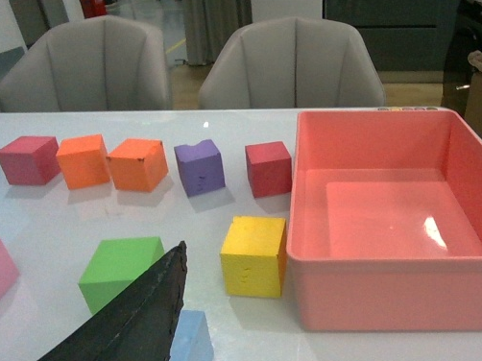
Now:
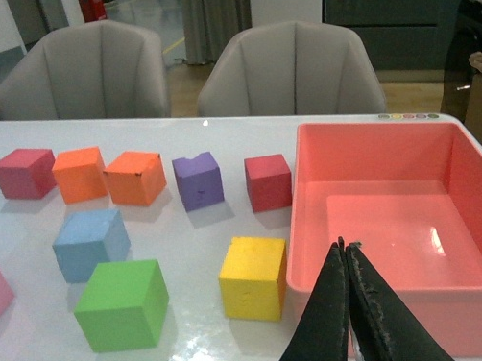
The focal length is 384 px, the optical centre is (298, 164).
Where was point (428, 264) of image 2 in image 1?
[425, 244]
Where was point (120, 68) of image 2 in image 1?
[122, 63]
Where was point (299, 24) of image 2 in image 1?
[299, 20]
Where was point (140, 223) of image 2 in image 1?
[142, 207]
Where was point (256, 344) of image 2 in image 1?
[256, 318]
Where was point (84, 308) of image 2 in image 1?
[88, 280]
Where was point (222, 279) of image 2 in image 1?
[223, 255]
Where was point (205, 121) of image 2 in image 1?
[206, 114]
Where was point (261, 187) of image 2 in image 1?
[262, 173]
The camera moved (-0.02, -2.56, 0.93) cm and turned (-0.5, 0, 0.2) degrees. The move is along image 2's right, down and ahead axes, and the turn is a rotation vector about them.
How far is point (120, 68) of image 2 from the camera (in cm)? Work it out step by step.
Match in image 1: (122, 63)
Lens distortion: small
With the camera's turn undone = (122, 63) rotated by (0.5, 0, -0.2) degrees = (121, 60)
Disparity in y = 60 - 68 = -8 px, too small to triangulate
Estimated depth ≈ 103.1 cm
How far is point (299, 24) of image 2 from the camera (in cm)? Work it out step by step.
Match in image 1: (299, 20)
Lens distortion: small
With the camera's turn undone = (299, 20) rotated by (0.5, 0, -0.2) degrees = (298, 16)
Disparity in y = 16 - 24 = -8 px, too small to triangulate
Estimated depth ≈ 103.2 cm
